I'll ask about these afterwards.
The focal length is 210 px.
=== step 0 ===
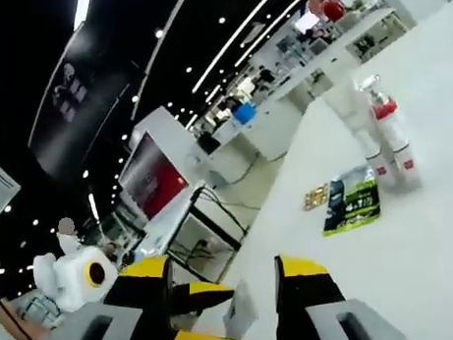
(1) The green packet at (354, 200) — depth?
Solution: 0.33 m
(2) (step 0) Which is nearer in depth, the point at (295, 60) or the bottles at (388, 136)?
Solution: the bottles at (388, 136)
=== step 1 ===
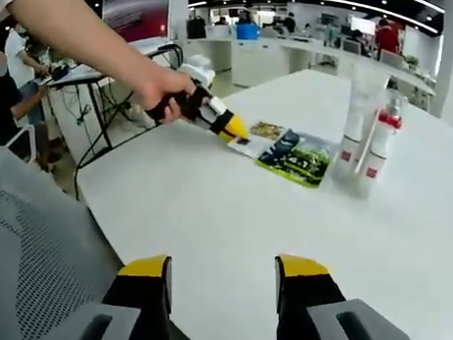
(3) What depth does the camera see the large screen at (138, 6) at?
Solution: 0.43 m
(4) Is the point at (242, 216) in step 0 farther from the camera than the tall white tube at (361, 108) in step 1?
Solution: yes
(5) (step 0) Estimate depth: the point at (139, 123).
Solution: 4.47 m
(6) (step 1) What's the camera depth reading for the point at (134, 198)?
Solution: 0.30 m
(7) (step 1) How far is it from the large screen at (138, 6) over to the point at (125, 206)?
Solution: 0.58 m
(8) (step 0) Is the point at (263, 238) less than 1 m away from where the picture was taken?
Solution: yes
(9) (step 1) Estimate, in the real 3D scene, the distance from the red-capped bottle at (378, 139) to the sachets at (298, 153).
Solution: 0.16 m
